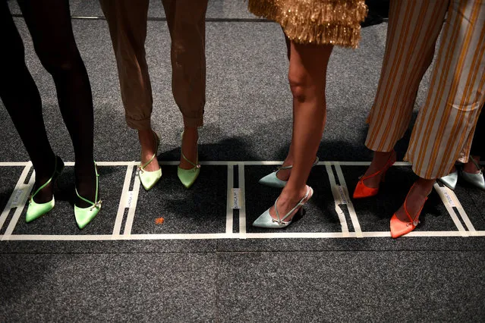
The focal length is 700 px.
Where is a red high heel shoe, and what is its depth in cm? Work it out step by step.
Location: (405, 226)
Endpoints: (393, 237), (429, 192)
Apparent span = sqrt((429 - 393)^2 + (237 - 192)^2) = 58 px
Real span ≈ 18.4 cm
Depth = focal length * real span / apparent span = 700 * 18.4 / 58 = 222.1 cm
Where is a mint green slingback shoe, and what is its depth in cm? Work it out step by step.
Location: (89, 210)
Endpoints: (80, 228), (95, 161)
Apparent span = sqrt((95 - 80)^2 + (228 - 161)^2) = 69 px
Real span ≈ 21.7 cm
Depth = focal length * real span / apparent span = 700 * 21.7 / 69 = 220.1 cm
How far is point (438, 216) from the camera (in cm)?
228.7
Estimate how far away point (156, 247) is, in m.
2.153
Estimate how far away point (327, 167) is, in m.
2.467
